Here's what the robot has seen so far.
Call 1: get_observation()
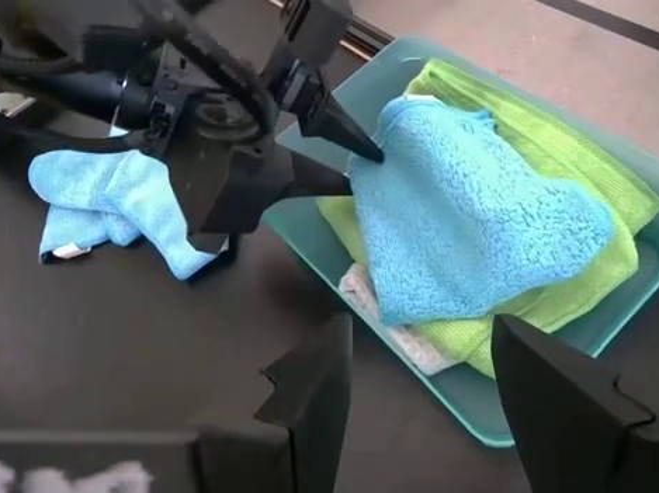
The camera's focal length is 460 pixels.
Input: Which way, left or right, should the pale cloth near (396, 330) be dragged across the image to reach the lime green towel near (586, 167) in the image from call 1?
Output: Right
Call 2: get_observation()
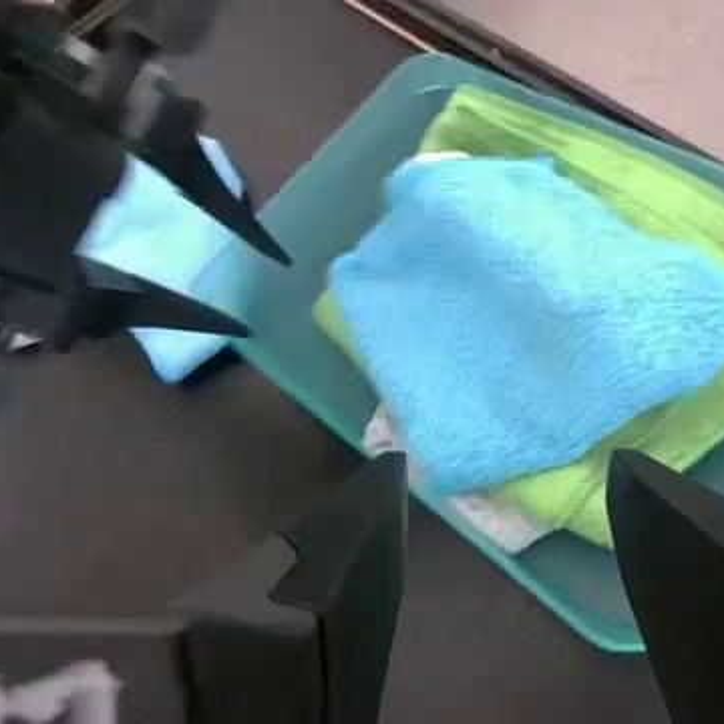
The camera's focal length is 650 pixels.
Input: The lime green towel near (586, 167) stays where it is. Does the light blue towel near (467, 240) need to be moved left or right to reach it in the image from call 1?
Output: Right
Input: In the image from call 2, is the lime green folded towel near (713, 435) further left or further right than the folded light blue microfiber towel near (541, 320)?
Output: Right
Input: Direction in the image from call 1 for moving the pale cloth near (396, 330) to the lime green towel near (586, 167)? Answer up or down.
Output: Up
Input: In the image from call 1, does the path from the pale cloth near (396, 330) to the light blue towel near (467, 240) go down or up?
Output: Up
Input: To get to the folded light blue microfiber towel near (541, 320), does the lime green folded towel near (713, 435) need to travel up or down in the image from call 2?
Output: Up
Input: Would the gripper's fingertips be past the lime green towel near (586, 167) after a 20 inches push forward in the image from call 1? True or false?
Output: True
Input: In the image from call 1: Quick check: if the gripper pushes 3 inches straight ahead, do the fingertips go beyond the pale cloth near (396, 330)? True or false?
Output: False
